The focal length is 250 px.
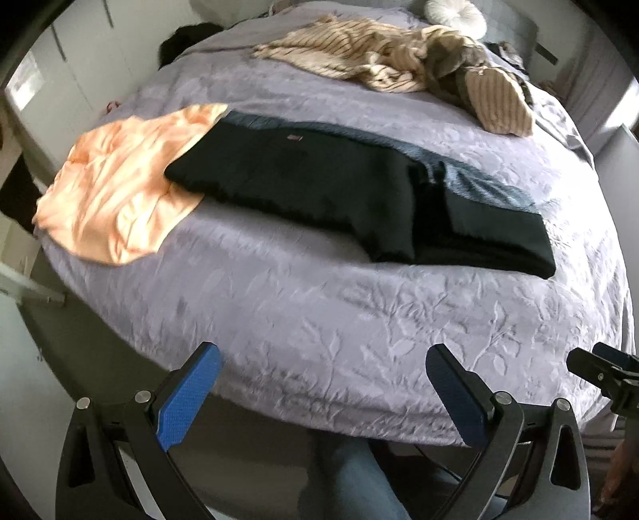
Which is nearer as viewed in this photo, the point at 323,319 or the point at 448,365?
the point at 448,365

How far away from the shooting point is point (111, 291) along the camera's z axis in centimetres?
25.1

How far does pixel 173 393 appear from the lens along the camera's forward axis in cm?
6.8

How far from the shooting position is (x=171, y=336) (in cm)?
24.0

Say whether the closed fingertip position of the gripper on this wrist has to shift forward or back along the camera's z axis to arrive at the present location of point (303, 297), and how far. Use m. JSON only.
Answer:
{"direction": "forward", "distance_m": 0.133}

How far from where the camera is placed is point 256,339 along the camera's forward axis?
0.799 feet

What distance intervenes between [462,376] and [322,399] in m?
0.18

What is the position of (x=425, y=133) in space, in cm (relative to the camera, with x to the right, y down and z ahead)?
(19.1, -25.4, 37.1)

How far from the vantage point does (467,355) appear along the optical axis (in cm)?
23.9

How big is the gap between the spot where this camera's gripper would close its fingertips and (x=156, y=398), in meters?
0.09

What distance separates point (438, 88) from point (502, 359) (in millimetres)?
609

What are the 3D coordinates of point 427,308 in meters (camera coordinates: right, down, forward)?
(0.121, 0.041, 0.260)

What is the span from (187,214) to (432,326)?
1.120ft

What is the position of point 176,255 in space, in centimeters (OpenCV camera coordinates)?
(-18.2, -2.1, 27.2)

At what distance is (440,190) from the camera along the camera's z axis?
29.9 centimetres

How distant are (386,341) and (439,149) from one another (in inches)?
13.33

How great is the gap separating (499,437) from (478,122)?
0.64 metres

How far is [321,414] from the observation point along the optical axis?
230 mm

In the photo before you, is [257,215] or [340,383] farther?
[257,215]

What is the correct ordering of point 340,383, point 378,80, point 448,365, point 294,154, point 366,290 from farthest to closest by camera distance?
point 378,80 → point 294,154 → point 366,290 → point 340,383 → point 448,365

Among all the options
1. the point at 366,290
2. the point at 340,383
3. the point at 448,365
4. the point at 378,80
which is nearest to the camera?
the point at 448,365

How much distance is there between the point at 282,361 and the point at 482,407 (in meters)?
0.20

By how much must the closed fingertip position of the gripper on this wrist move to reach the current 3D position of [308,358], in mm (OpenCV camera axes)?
(-12, 52, 108)

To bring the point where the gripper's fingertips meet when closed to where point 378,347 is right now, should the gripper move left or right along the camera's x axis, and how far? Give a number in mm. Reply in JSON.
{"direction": "right", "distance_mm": 60}

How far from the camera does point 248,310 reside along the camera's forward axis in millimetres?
255

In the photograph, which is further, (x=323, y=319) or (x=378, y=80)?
(x=378, y=80)

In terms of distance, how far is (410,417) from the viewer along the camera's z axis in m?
0.22
